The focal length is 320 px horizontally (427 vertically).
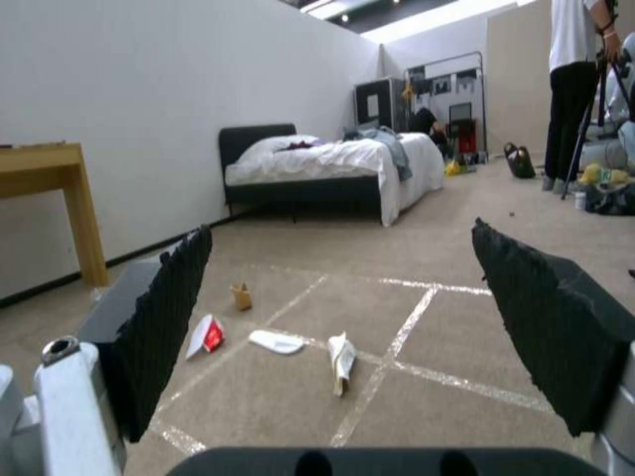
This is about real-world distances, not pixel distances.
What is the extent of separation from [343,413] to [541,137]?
5.964 meters

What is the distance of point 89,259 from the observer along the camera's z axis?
97.23 inches

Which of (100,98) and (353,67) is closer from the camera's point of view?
(100,98)

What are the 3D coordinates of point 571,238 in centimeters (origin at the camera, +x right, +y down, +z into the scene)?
(155.4, -1.1, 194.3)

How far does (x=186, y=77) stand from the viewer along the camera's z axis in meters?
3.473

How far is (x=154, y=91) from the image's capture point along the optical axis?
3.184 metres

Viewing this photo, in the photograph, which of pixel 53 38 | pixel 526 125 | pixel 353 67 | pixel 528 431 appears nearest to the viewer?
pixel 528 431

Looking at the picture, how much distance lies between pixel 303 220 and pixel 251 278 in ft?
4.761

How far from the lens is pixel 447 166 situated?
15.666 feet

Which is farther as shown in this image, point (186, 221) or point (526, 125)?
point (526, 125)

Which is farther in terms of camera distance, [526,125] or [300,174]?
[526,125]

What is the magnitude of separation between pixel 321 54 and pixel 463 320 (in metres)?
4.994

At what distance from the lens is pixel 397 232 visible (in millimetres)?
2594

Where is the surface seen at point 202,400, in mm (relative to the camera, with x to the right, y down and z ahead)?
(-401, 421, 1129)

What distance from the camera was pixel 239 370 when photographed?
1256 mm

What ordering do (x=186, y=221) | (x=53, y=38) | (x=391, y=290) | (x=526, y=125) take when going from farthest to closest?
(x=526, y=125)
(x=186, y=221)
(x=53, y=38)
(x=391, y=290)

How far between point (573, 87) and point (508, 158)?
119.7 centimetres

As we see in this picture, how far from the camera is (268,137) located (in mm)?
4460

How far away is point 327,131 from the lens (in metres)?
5.668

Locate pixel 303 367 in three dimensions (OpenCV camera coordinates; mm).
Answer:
(-50, 358, 1214)

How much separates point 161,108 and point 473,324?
3196 mm

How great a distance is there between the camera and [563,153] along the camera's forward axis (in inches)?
111.52

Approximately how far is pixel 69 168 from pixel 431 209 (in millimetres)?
3023
